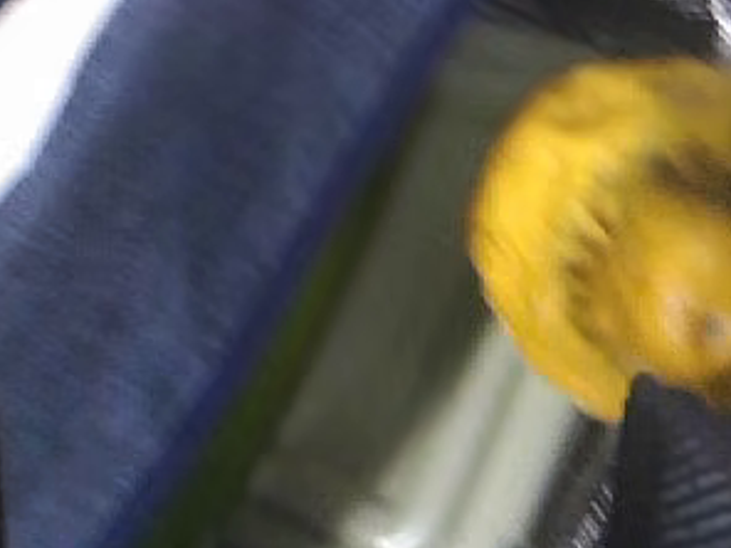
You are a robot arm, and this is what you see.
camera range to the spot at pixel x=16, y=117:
433 mm
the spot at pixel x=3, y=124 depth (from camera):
434 mm
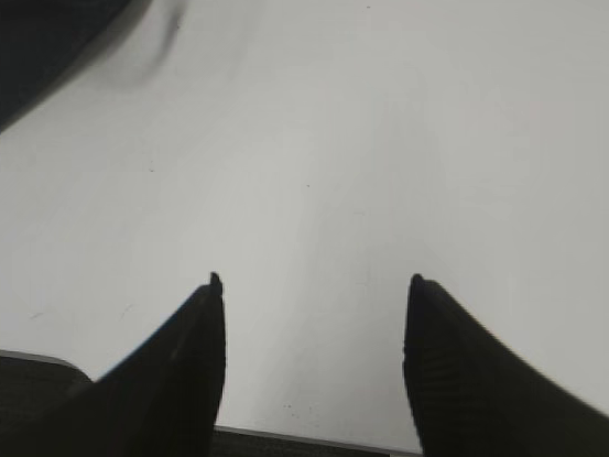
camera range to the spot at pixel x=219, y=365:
114 mm
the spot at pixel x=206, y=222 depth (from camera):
379 mm
